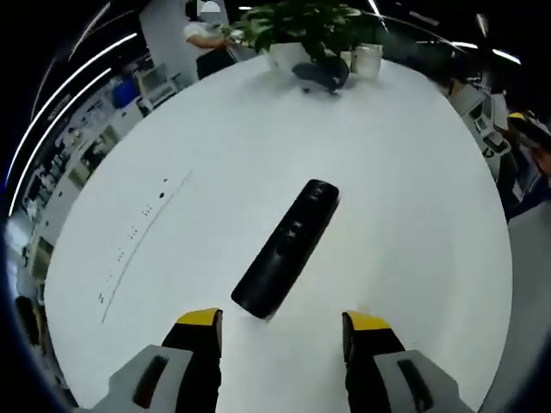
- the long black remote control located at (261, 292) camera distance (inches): 6
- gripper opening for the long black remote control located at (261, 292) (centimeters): 4
